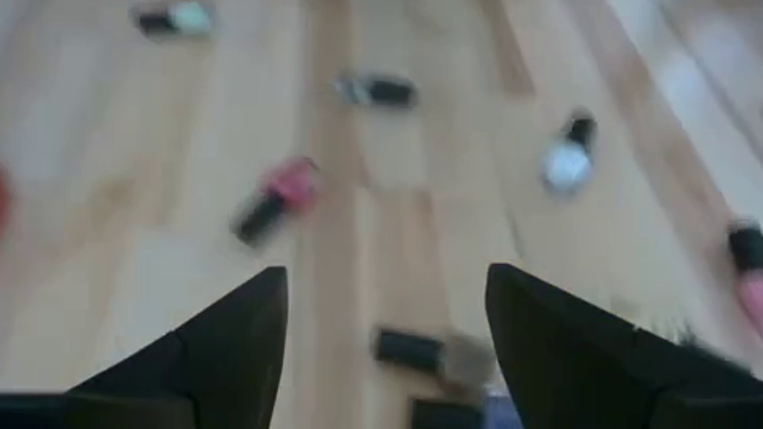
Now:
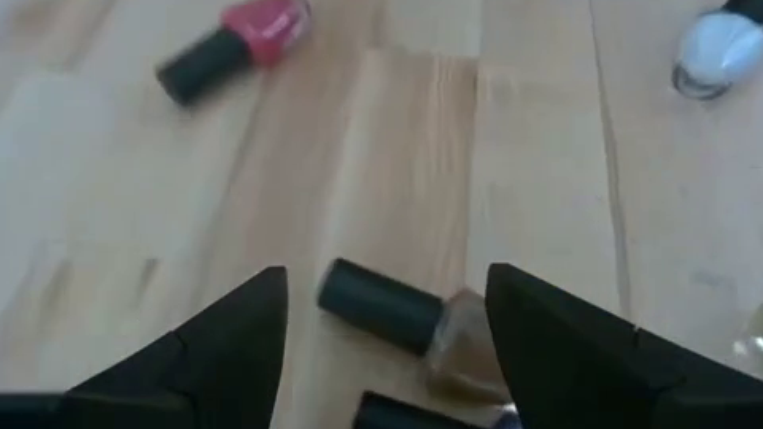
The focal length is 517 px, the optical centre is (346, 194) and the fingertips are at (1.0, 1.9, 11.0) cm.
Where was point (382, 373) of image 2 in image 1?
[416, 385]
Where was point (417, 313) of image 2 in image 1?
[431, 348]
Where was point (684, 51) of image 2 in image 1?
[547, 169]
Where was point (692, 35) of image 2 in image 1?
[550, 158]
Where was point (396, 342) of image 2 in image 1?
[422, 366]
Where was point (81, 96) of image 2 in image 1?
[176, 245]
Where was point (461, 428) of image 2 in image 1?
[467, 405]
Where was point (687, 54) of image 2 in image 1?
[549, 171]
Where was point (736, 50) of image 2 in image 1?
[574, 168]
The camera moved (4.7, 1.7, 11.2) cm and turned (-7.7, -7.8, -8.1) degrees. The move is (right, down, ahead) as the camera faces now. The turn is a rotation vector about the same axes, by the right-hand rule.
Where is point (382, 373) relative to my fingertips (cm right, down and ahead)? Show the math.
In image 1: (416, 385)
Lens distortion: small
Corrected for the turn = (416, 385) rotated by (7.7, 7.8, 8.1) degrees = (462, 326)
Disparity in x = 462 - 382 = 80 px
Pixels from centre = 462 - 346 = 116 px
Depth = (focal length * move right - pixels from centre * move ahead) / disparity = (517 * 4.7 - 116 * 11.2) / 80 = (2429.9 - 1299.2) / 80 = 1130.7 / 80 = 14.1 cm
Right of the camera = (x - centre x) * depth / focal length = (382 - 346) * 14.1 / 517 = 1.0 cm
Down from the camera = (y - centre y) * depth / focal length = (373 - 194) * 14.1 / 517 = 4.9 cm
From the fingertips = (right, down, depth) - fingertips = (1.0, 4.9, 14.1) - (1.0, 1.9, 11.0) = (0.0, 3.0, 3.1) cm
Between the fingers? no
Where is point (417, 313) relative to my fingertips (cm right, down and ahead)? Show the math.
In image 1: (431, 348)
Lens distortion: small
Corrected for the turn = (431, 348) rotated by (7.7, 7.8, 8.1) degrees = (483, 294)
Disparity in x = 483 - 417 = 66 px
Pixels from centre = 483 - 346 = 137 px
Depth = (focal length * move right - pixels from centre * move ahead) / disparity = (517 * 4.7 - 137 * 11.2) / 66 = (2429.9 - 1534.4) / 66 = 895.5 / 66 = 13.6 cm
Right of the camera = (x - centre x) * depth / focal length = (417 - 346) * 13.6 / 517 = 1.9 cm
Down from the camera = (y - centre y) * depth / focal length = (313 - 194) * 13.6 / 517 = 3.1 cm
From the fingertips = (right, down, depth) - fingertips = (1.9, 3.1, 13.6) - (1.0, 1.9, 11.0) = (0.9, 1.2, 2.6) cm
Between the fingers? no
